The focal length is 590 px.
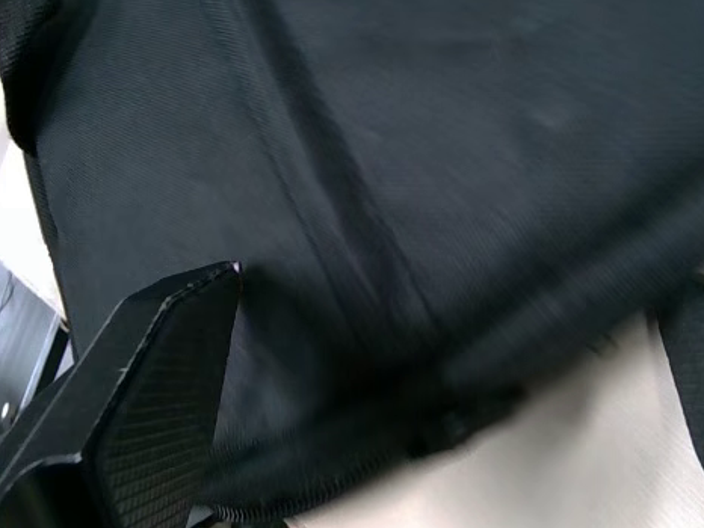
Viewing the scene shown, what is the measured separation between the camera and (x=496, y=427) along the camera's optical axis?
104mm

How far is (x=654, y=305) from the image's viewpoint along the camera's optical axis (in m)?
0.085

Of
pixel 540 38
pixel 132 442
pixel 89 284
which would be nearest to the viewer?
pixel 132 442

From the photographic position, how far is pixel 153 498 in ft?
0.232

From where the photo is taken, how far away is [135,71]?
0.142 meters

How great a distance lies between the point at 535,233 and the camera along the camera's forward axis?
0.275 ft

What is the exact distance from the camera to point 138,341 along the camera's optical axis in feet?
0.232

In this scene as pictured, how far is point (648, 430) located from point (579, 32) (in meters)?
0.065

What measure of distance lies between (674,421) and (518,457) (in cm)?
2.7

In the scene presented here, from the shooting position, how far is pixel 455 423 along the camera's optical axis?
0.098 meters

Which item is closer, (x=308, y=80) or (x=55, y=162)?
(x=308, y=80)

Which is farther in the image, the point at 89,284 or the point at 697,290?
the point at 89,284

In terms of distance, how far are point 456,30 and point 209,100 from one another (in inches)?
2.12

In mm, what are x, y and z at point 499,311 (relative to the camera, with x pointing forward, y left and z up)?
(87, -22, -7)

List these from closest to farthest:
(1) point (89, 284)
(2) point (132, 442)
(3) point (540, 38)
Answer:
(2) point (132, 442), (3) point (540, 38), (1) point (89, 284)

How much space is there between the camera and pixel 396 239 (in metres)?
0.093

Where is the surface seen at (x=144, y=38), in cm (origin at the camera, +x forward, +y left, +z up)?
(14.2, 4.9, 5.4)

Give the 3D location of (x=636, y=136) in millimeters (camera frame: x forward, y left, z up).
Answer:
(81, -41, 18)

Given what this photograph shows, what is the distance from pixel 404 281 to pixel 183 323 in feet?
0.109

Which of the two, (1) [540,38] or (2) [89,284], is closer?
(1) [540,38]

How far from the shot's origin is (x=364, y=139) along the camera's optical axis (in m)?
0.099

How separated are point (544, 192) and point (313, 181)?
0.126 feet
